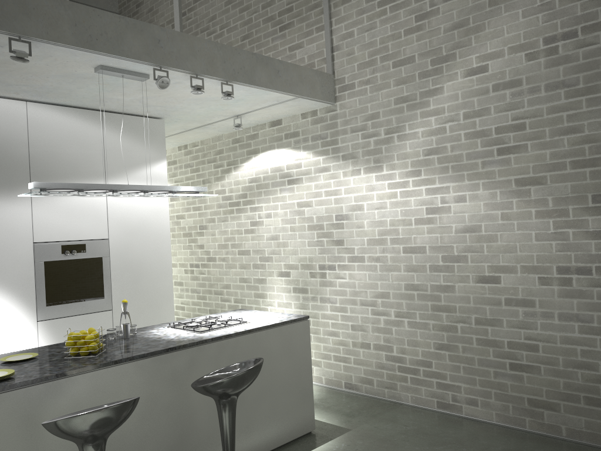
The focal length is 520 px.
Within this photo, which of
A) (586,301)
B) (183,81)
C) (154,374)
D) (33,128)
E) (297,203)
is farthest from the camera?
(297,203)

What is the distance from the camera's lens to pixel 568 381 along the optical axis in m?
3.94

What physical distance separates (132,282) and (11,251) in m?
1.18

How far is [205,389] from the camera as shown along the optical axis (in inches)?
117

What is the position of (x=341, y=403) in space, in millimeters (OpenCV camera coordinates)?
(403, 1730, 5073)

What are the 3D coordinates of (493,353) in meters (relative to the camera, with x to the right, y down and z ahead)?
(1.61, 1.06, 4.33)

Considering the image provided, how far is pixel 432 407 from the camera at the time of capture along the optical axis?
187 inches

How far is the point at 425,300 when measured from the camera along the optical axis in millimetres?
4757

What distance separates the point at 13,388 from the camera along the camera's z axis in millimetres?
2731

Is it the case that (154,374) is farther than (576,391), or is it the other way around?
(576,391)

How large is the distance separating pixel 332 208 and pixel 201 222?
7.65ft

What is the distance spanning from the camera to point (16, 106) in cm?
457

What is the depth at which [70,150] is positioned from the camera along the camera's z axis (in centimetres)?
490

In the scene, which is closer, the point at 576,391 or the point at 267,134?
the point at 576,391

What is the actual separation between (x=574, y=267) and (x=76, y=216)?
4304 millimetres

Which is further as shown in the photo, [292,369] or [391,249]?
[391,249]

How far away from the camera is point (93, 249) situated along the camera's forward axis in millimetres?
5010

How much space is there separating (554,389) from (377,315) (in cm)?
169

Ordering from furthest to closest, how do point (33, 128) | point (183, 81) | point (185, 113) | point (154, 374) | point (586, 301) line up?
point (185, 113)
point (33, 128)
point (183, 81)
point (586, 301)
point (154, 374)

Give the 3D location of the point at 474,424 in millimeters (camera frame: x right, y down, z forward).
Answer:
(1459, 1666, 4365)

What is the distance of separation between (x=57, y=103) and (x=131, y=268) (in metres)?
1.72

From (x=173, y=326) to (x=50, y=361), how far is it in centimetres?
108

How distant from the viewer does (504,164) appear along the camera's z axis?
4222 mm
